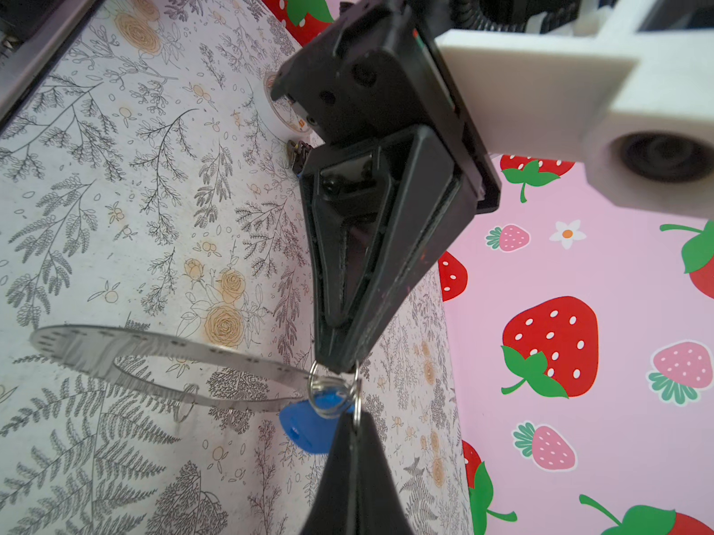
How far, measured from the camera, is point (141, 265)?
0.801ft

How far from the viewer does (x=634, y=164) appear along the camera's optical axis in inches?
3.03

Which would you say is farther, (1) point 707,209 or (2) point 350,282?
(2) point 350,282

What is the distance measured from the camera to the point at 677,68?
0.197 ft

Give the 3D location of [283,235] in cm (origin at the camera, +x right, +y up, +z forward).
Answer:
(-9.2, 3.8, 37.8)

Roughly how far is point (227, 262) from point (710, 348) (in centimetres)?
70.2

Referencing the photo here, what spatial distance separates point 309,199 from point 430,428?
1.660ft

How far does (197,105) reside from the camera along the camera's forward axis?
0.330 m

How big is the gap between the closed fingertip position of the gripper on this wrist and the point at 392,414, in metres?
0.390

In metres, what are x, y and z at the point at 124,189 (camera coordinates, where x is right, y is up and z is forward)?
(-0.195, 0.062, 0.250)

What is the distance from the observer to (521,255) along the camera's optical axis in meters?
0.683

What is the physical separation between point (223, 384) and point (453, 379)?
1.670ft

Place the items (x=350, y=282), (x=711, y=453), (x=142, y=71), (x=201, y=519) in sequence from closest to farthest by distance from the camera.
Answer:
1. (x=350, y=282)
2. (x=201, y=519)
3. (x=142, y=71)
4. (x=711, y=453)

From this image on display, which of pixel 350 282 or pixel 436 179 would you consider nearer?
pixel 436 179

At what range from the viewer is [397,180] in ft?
0.338

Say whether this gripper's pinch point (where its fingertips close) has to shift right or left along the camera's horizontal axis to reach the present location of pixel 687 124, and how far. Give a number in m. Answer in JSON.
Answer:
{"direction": "right", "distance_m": 0.068}

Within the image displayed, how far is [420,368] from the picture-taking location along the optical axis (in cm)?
55.2

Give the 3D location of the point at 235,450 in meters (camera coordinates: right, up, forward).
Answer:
(-0.105, -0.147, 0.263)

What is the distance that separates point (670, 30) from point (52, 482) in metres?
0.317

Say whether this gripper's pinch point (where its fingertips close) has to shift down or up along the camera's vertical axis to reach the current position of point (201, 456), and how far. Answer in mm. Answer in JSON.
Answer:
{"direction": "down", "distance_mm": 92}

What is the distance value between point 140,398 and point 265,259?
0.167m

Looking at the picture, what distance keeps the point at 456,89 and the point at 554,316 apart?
634 millimetres

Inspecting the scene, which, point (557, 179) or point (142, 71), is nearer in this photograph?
point (142, 71)

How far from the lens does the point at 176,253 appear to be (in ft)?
0.880

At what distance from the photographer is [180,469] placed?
228 millimetres

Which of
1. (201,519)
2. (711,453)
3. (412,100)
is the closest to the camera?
(412,100)

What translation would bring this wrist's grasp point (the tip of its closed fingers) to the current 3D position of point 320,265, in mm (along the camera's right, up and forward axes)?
(-14, 49, 29)
